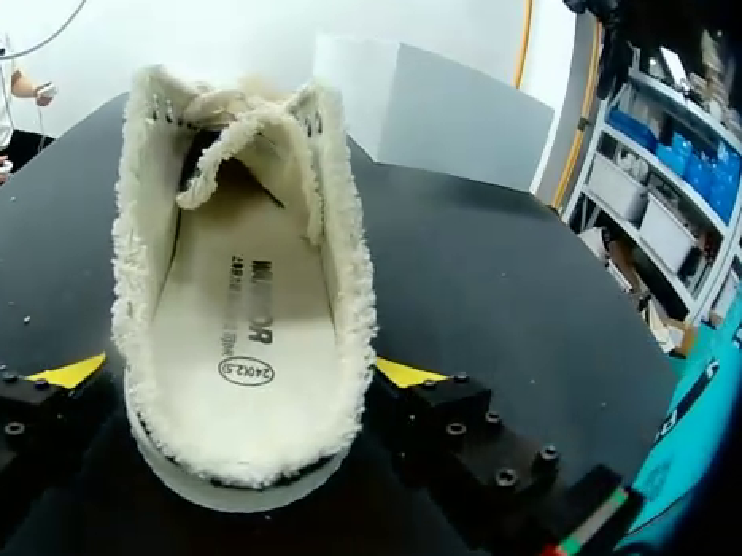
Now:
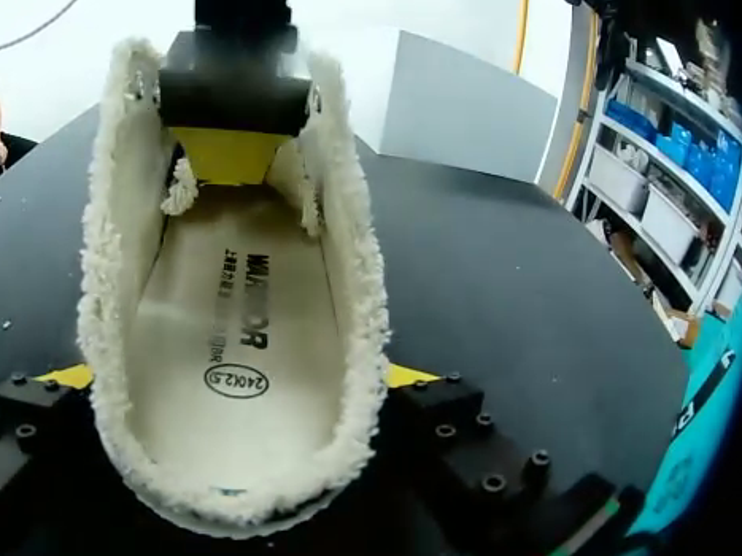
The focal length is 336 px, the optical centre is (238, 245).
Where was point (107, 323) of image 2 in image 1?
[138, 322]
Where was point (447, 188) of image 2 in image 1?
[443, 196]
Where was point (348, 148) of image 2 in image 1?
[344, 169]
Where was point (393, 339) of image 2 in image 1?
[379, 334]
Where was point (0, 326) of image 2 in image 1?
[21, 321]
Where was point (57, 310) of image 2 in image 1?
[77, 308]
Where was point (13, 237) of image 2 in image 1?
[30, 237]
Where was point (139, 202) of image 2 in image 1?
[159, 214]
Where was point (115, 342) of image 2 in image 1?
[145, 338]
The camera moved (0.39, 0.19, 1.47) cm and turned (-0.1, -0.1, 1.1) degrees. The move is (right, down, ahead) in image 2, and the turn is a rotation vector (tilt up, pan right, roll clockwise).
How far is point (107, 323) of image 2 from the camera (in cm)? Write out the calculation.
In image 1: (138, 322)
Lens distortion: too large to triangulate
Depth by eye ≈ 7.2 cm
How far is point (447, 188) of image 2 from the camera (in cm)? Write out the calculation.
In image 1: (443, 196)
Lens distortion: too large to triangulate
Depth by eye ≈ 27.6 cm
